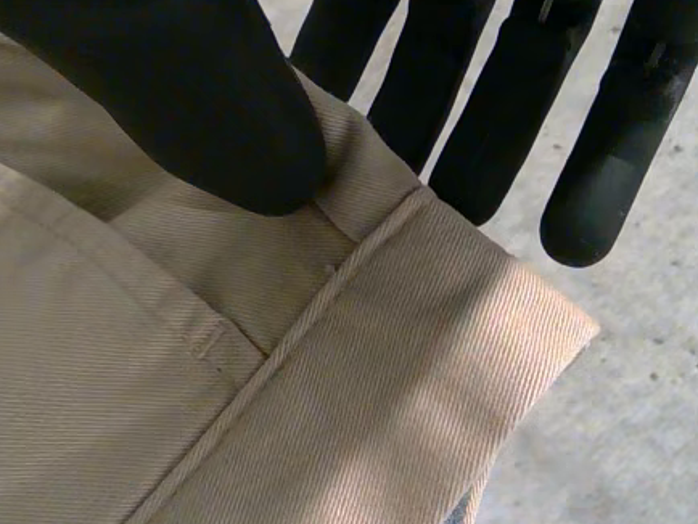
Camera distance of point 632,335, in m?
0.482 m
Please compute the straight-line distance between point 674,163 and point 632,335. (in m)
0.139 m
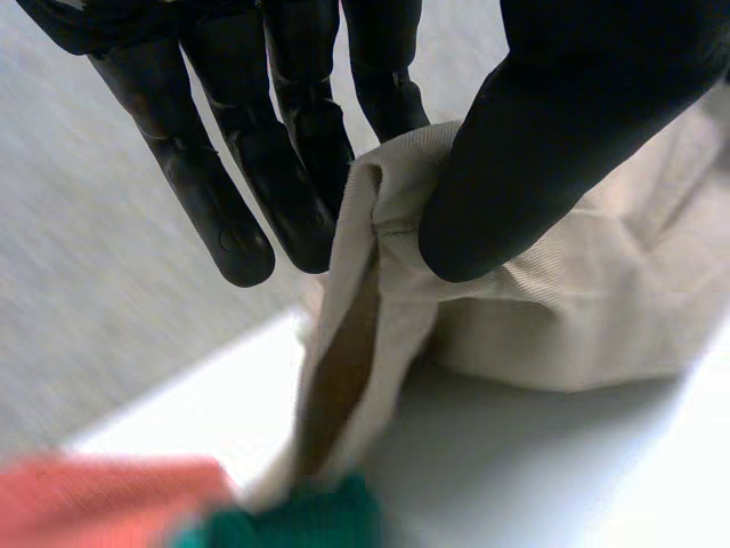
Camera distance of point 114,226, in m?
0.538 m
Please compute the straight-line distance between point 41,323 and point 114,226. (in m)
0.136 m
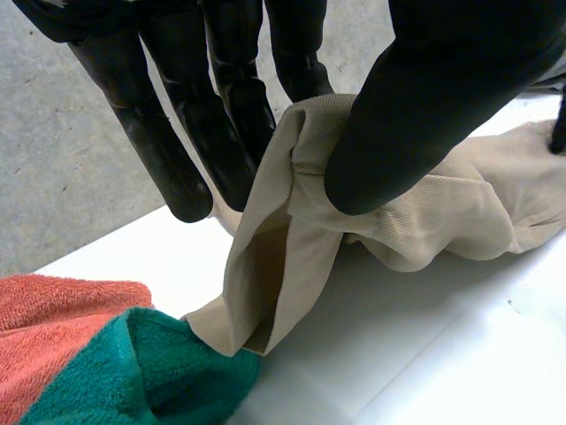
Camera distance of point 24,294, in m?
0.251 m
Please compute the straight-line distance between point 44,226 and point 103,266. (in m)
0.127 m
